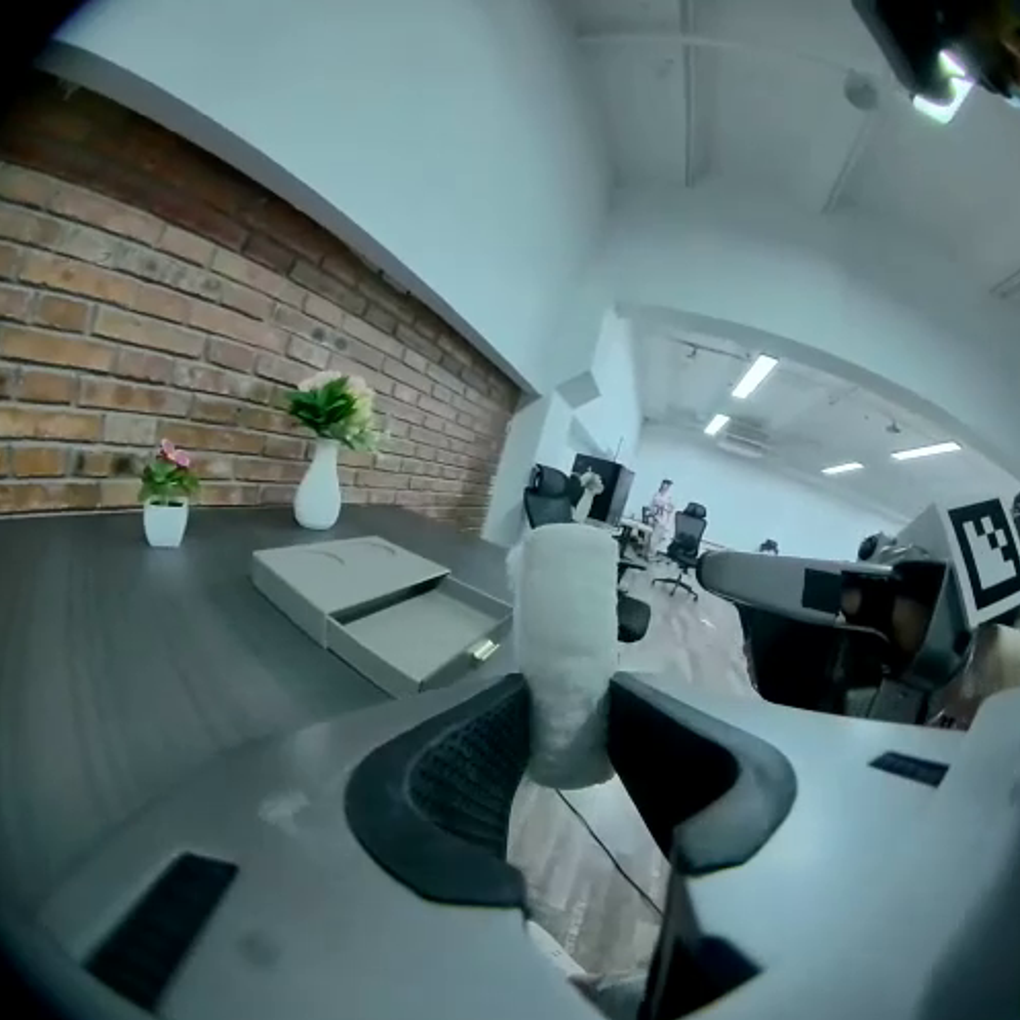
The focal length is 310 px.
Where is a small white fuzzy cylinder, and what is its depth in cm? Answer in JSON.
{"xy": [565, 567], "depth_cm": 9.4}
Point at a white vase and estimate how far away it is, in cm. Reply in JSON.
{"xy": [319, 491], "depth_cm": 57.9}
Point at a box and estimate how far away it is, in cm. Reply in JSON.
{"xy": [370, 600], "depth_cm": 34.7}
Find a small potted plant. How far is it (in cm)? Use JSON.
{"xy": [333, 403], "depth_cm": 52.7}
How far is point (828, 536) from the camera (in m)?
4.423
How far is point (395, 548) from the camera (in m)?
0.518
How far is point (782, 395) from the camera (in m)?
3.588
